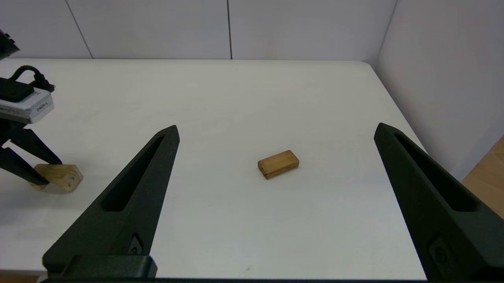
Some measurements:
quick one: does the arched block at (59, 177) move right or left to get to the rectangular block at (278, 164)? Right
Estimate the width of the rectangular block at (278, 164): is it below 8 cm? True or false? True
